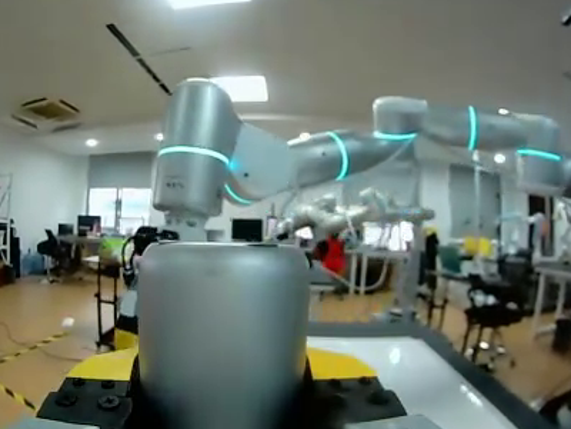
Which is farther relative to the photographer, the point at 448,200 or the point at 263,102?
the point at 448,200

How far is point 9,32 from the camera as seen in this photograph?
1.370 metres

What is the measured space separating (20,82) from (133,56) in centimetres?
149.8

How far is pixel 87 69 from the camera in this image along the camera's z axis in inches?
93.35

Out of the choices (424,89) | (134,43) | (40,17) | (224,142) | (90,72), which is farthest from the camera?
(424,89)

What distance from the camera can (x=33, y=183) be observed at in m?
3.841

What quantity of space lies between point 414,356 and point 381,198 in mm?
1257

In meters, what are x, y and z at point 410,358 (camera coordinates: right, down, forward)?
(0.290, 0.308, 0.578)

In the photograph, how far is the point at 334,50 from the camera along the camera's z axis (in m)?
2.496

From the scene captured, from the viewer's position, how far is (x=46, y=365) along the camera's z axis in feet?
4.594

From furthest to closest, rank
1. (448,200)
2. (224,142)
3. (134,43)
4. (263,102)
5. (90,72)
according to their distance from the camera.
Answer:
(448,200), (263,102), (90,72), (134,43), (224,142)

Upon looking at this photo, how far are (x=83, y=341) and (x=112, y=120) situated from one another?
3.261 m

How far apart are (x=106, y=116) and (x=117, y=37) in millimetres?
2069

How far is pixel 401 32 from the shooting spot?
2097 mm

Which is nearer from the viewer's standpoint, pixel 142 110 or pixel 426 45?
pixel 426 45

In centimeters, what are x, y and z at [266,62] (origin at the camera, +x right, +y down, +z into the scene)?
(-13.6, -149.9, 272.5)

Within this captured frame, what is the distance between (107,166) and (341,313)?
4.721m

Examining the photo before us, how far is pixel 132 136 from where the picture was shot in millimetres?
4396

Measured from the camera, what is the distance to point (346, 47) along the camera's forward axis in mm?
2429

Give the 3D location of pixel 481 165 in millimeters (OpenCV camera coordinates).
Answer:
(3399, -826, 4331)

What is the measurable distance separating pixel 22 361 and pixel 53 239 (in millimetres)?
2980

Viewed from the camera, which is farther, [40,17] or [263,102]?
[263,102]

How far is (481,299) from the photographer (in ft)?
7.057
